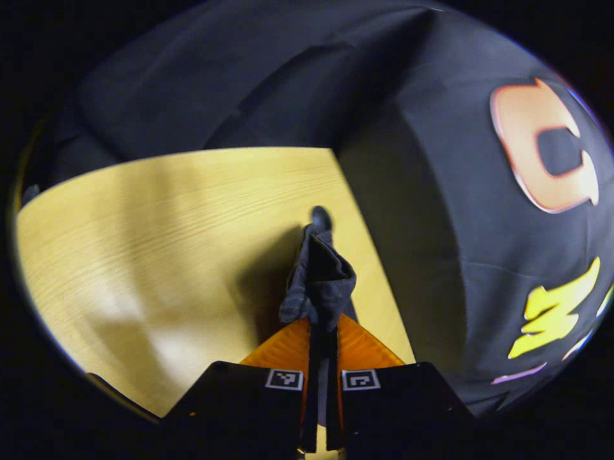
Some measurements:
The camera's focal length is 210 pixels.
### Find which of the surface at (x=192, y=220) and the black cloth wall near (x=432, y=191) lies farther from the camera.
The black cloth wall near (x=432, y=191), it's more distant.

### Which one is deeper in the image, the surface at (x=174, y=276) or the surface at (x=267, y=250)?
The farther one is the surface at (x=267, y=250).

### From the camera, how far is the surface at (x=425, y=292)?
Close to 38.7 centimetres.

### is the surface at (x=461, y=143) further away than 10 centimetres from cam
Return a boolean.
true

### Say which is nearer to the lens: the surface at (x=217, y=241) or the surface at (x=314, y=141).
the surface at (x=217, y=241)

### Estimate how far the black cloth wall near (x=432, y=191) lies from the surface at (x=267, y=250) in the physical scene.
Straight line: 29.1 centimetres.

